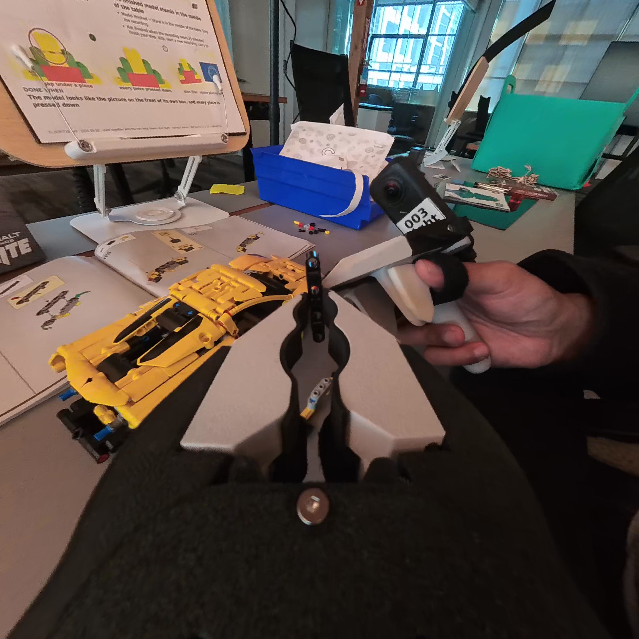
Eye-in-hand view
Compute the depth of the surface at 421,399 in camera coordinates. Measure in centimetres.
7.6 centimetres
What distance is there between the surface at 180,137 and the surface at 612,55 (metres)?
6.952 metres
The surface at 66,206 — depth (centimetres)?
212.3 centimetres
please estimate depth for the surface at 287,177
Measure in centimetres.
55.6 centimetres
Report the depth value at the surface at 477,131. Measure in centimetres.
342.4 centimetres
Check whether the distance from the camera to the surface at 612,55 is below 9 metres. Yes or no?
yes
